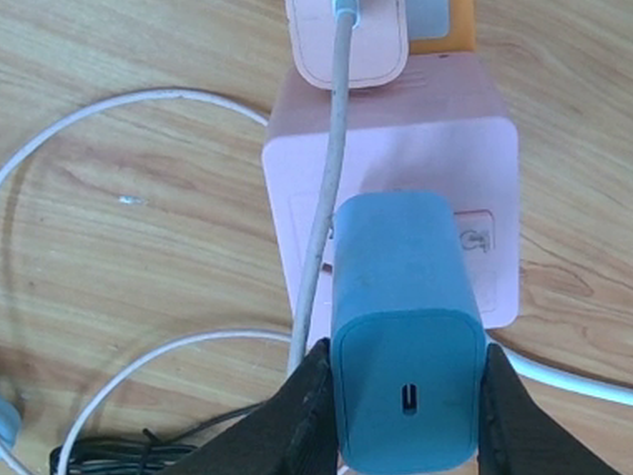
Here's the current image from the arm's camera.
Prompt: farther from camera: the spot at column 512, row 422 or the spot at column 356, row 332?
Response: The spot at column 356, row 332 is further.

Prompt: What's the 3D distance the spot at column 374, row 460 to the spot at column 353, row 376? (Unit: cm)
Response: Best guess: 1.8 cm.

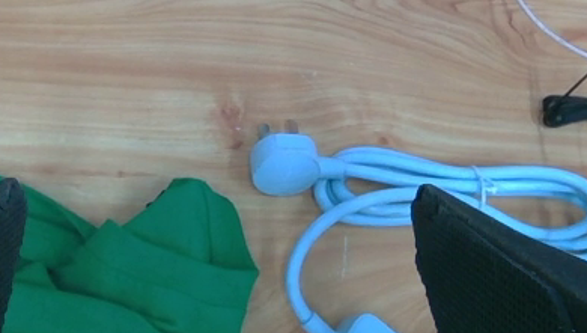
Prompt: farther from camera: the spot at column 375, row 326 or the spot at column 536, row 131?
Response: The spot at column 536, row 131 is further.

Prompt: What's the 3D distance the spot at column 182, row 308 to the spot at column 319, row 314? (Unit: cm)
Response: Best guess: 8.7 cm.

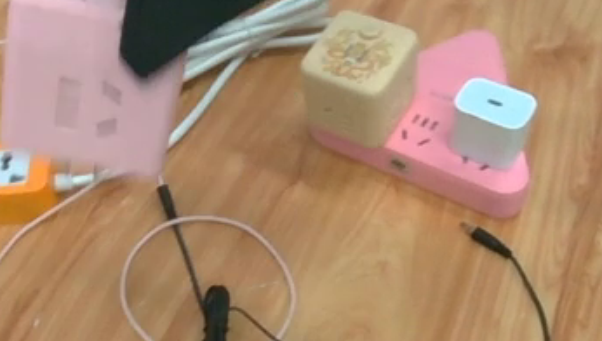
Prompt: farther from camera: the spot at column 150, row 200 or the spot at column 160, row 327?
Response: The spot at column 150, row 200 is further.

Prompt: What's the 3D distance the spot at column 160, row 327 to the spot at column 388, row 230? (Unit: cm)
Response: Best guess: 15.9 cm.

